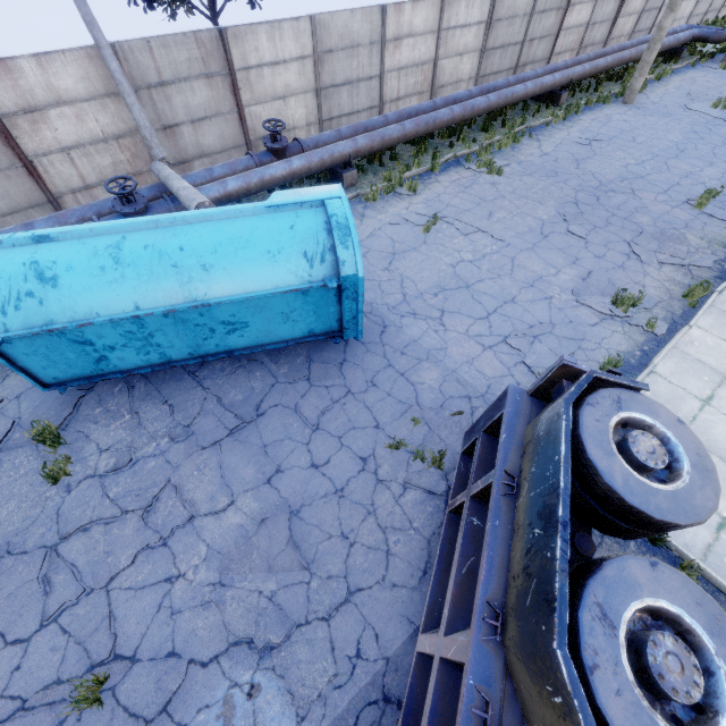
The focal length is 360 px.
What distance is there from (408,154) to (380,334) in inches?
363

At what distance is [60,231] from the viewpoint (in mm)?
5238

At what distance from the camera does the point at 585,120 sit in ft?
51.3

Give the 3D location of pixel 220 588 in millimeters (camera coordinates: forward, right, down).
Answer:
(4887, -1917, 3031)

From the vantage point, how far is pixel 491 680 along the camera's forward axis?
8.57ft

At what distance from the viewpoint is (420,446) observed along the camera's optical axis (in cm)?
617

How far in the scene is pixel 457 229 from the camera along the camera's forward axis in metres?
10.3

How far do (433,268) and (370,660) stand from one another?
7.91m

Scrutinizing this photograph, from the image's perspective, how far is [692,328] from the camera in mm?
7895

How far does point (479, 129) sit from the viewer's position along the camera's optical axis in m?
14.9

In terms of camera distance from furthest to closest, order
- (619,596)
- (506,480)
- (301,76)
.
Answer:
(301,76) > (506,480) > (619,596)

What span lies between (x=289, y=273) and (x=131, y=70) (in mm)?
8351

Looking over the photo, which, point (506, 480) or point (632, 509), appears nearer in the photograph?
point (632, 509)

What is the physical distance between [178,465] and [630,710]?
600cm

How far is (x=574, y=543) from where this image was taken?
3.21 metres

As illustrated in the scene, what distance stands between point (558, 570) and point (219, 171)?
1136 centimetres

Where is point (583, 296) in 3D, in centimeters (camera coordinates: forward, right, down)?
(855, 519, -156)

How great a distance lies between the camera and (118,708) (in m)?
4.13

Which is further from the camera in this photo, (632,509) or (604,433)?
(604,433)

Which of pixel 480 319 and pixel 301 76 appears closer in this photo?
pixel 480 319

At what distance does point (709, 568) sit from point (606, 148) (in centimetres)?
1491

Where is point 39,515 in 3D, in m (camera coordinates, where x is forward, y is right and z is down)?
(5.47, -4.88, 2.30)

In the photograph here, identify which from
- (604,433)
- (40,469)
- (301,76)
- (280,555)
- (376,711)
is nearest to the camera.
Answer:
(604,433)
